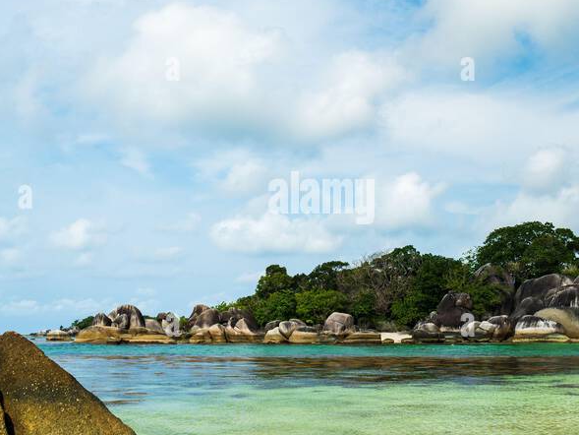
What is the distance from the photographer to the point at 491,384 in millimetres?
23146

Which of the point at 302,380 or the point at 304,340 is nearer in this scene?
the point at 302,380

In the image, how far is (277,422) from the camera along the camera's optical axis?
15.7 m

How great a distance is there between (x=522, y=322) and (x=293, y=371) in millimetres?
32932

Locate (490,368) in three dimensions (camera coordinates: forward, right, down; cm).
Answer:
(3043, 861, 649)

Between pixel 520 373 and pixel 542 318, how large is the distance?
108 ft

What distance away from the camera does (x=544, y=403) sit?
708 inches

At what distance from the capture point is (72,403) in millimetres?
5420

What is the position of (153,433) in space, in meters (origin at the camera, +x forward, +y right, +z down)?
(14.63, -2.73, 4.38)

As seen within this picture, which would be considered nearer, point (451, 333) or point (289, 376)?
point (289, 376)

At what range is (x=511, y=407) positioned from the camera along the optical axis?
16960 millimetres

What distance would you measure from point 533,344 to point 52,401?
54416mm

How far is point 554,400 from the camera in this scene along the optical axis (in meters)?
18.6

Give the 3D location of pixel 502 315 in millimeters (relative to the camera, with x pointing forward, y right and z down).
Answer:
(66676, 20032, 9218)

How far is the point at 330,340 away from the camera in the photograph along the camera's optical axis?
69302 millimetres

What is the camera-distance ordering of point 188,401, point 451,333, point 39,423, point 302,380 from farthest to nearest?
point 451,333 → point 302,380 → point 188,401 → point 39,423

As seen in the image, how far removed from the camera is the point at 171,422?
1625 cm

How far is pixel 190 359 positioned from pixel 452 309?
104 ft

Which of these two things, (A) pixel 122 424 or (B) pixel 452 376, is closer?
(A) pixel 122 424

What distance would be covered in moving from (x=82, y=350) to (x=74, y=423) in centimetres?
6658

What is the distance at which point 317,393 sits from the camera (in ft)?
71.8

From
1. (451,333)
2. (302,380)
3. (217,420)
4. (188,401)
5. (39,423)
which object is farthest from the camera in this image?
(451,333)

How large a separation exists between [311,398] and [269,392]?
2594 mm
